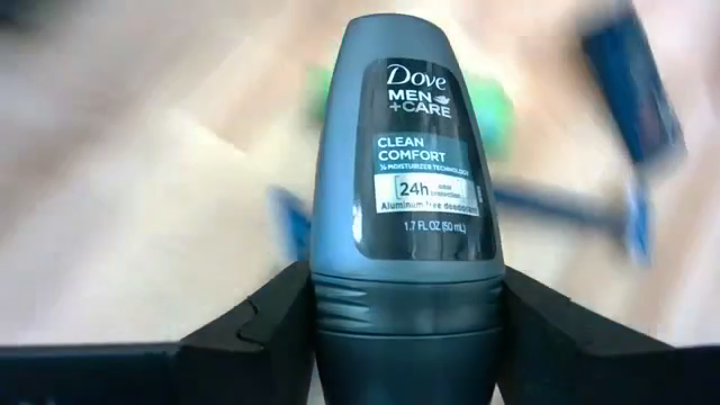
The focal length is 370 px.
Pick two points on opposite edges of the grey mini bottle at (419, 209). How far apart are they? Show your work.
True size ≈ 4.4 cm
Opposite edges: (314, 209), (494, 209)
Apparent size = 494 - 314 = 180 px
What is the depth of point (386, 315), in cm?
7.5
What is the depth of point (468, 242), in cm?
8.1
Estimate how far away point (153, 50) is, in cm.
18.8
